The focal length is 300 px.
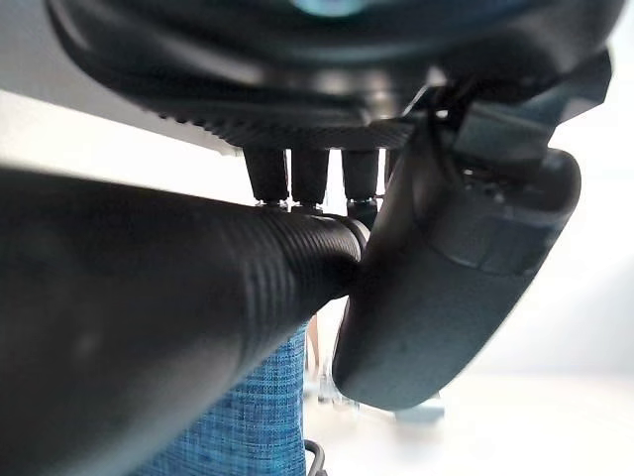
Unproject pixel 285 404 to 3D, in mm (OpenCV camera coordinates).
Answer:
(-23, 81, 157)

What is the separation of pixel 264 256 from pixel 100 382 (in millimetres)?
32

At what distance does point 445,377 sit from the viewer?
0.242 ft

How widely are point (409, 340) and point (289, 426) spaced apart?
12.4 cm

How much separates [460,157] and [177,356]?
0.055m

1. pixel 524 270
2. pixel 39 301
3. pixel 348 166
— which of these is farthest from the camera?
pixel 348 166

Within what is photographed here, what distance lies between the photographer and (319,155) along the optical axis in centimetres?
13.6

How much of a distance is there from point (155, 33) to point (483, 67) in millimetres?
48

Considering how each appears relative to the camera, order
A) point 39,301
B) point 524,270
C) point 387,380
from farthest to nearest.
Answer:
point 387,380, point 524,270, point 39,301

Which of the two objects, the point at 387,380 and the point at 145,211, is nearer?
the point at 145,211

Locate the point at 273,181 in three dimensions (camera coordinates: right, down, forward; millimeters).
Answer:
(-26, -31, 136)

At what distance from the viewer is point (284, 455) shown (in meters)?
0.160

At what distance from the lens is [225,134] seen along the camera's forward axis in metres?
0.072

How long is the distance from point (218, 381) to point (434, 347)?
4.6 cm

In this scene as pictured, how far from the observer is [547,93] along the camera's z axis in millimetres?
48

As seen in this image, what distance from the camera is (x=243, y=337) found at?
0.182 ft

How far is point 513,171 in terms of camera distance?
51 mm

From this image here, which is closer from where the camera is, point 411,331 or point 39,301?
point 39,301

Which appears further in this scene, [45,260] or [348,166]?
[348,166]

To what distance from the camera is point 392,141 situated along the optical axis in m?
0.090

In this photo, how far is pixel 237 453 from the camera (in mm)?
159

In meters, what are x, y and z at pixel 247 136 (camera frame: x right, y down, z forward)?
(-0.021, -0.028, 0.075)

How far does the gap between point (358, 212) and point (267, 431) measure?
0.122 metres
